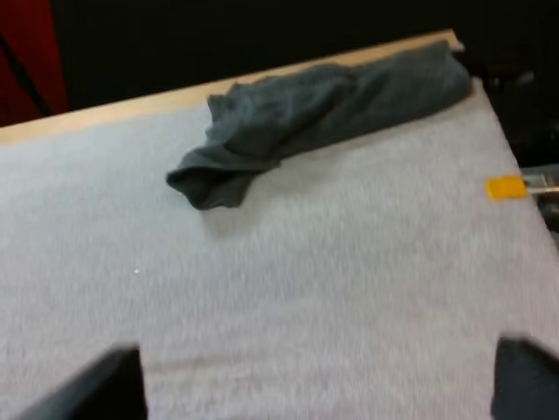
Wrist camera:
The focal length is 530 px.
Along the viewing direction, how far away is point (88, 111)?
~85.6 centimetres.
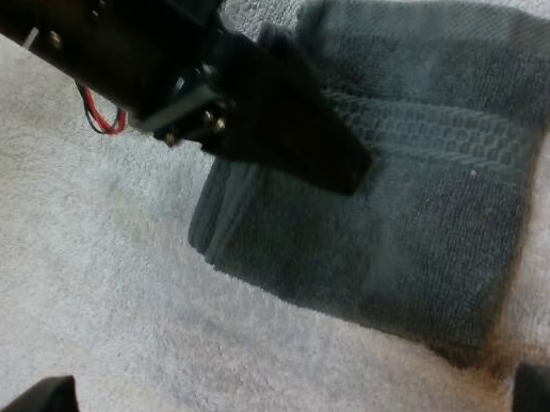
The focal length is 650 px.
Along the viewing direction, how far away is point (196, 86)?
~23.1 centimetres.
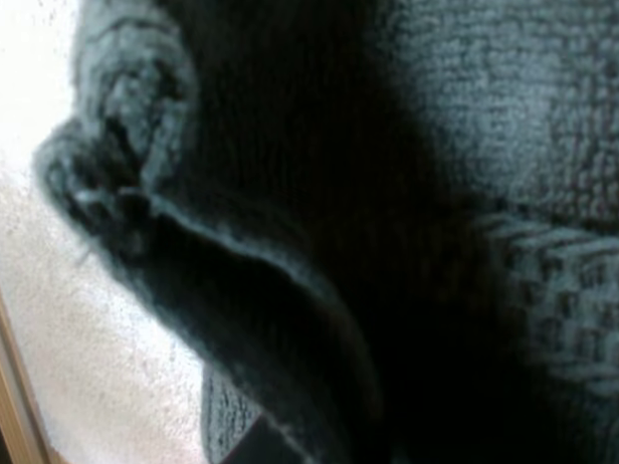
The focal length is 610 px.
Along the viewing direction, how far away is point (504, 187)?
~11.0 centimetres.
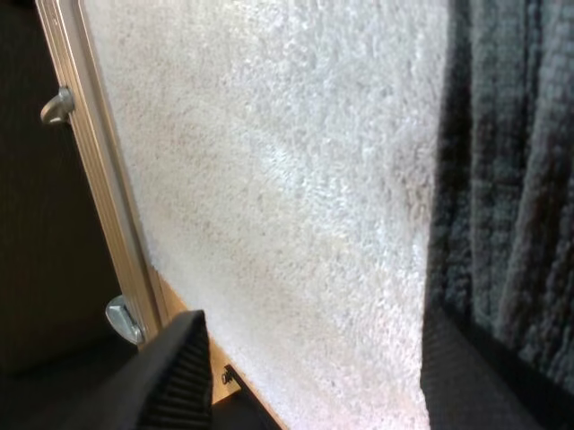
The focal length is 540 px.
Along the viewing direction, how far away is point (349, 36)?
~13.6 centimetres.
